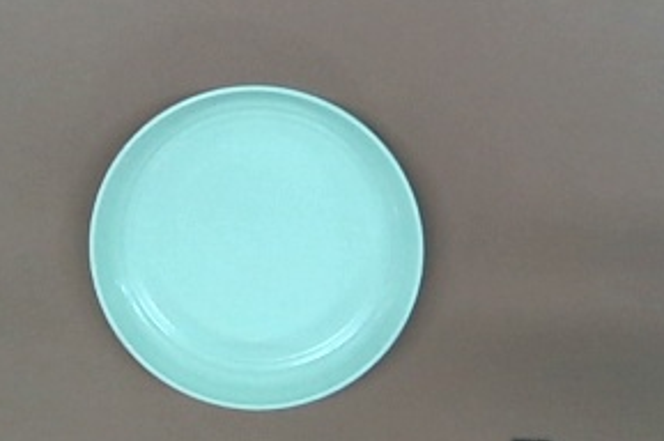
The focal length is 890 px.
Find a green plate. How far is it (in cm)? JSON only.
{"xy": [256, 249], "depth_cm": 55.0}
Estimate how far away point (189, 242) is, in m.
0.550
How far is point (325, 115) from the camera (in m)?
0.525
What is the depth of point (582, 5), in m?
0.530
